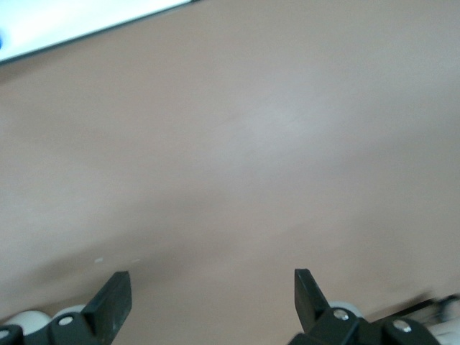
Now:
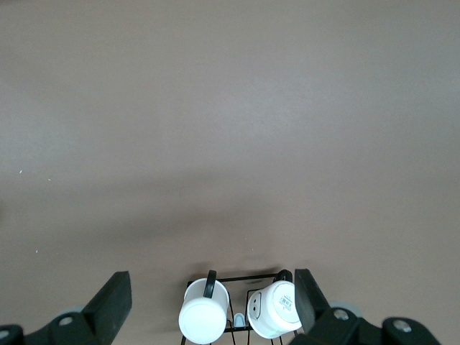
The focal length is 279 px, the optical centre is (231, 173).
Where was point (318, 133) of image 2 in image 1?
[432, 125]
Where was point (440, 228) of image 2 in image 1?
out of view
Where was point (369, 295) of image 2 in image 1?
out of view
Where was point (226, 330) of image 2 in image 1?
out of view
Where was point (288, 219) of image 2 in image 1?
[425, 232]
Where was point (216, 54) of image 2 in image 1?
[300, 66]
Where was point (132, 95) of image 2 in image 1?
[215, 135]
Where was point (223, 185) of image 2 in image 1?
[343, 212]
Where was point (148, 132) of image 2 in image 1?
[243, 174]
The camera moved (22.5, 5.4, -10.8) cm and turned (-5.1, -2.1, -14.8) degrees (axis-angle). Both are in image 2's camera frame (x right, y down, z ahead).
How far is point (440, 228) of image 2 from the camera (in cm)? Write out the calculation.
Match in image 1: out of view, so can't triangulate
Depth by eye ≈ 63.8 cm
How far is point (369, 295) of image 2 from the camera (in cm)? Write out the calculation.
Match in image 1: out of view, so can't triangulate
Depth by eye ≈ 65.8 cm
